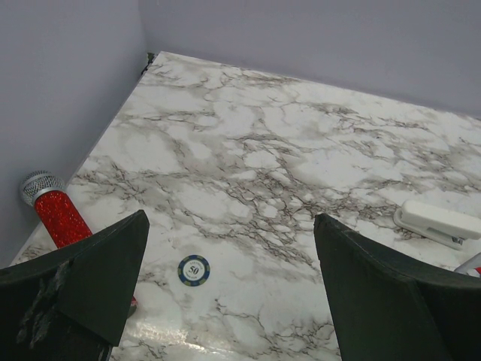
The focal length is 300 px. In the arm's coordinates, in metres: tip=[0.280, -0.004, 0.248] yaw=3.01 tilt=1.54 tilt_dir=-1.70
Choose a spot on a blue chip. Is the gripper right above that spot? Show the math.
Blue chip: at (194, 269)
Going straight down, the gripper lands at: (213, 326)
Gap right in the picture ~ -0.029 m
Gap up in the picture ~ 0.065 m
Picture right, in the arm's axes = (cos(yaw), sin(yaw)) = (cos(3.01), sin(3.01)) = (-0.991, 0.131)
Picture up, in the arm's axes = (-sin(yaw), cos(yaw)) = (-0.131, -0.991)
Move = gap right * picture right + gap up * picture up = -0.029 * (-0.991, 0.131) + 0.065 * (-0.131, -0.991) = (0.020, -0.068) m
Target = tip + move = (0.280, -0.004) + (0.020, -0.068) = (0.300, -0.072) m
Length of the move = sqrt(0.020**2 + (-0.068)**2) = 0.071 m
Lined up (within 0.02 m)? 0.071 >= 0.02, so no
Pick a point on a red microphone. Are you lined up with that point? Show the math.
Red microphone: at (58, 216)
Going straight down, the gripper lands at: (213, 326)
Gap right in the picture ~ -0.197 m
Gap up in the picture ~ 0.108 m
Picture right, in the arm's axes = (cos(yaw), sin(yaw)) = (cos(3.01), sin(3.01)) = (-0.991, 0.131)
Picture up, in the arm's axes = (-sin(yaw), cos(yaw)) = (-0.131, -0.991)
Move = gap right * picture right + gap up * picture up = -0.197 * (-0.991, 0.131) + 0.108 * (-0.131, -0.991) = (0.181, -0.133) m
Target = tip + move = (0.280, -0.004) + (0.181, -0.133) = (0.461, -0.137) m
Length of the move = sqrt(0.181**2 + (-0.133)**2) = 0.225 m
Lined up (within 0.02 m)? 0.225 >= 0.02, so no
